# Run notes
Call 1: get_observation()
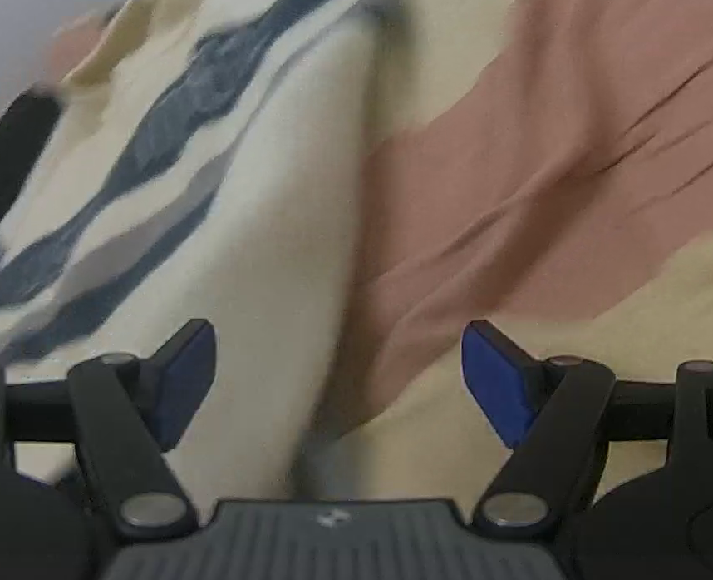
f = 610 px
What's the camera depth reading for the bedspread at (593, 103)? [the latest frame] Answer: 23.1 centimeters
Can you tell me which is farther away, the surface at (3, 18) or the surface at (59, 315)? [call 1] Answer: The surface at (3, 18)
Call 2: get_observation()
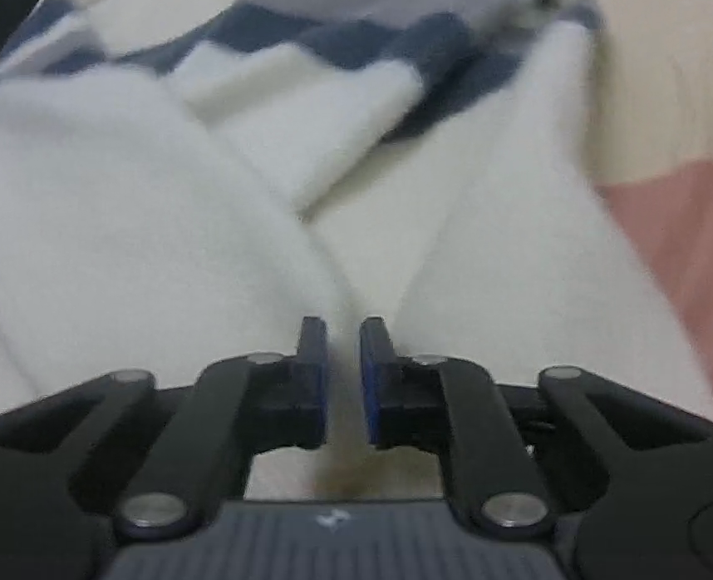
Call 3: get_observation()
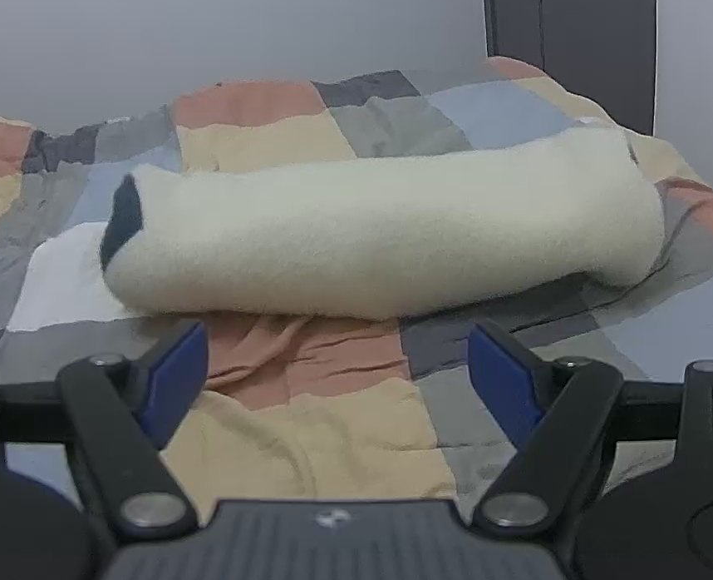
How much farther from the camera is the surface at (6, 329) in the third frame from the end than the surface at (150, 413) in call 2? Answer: 35.3 centimeters
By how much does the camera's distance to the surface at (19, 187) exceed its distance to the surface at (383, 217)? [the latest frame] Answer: 40.4 centimeters
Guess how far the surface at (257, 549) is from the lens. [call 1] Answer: 5.6 centimeters
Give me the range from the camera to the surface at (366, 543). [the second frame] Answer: 5.7 centimeters
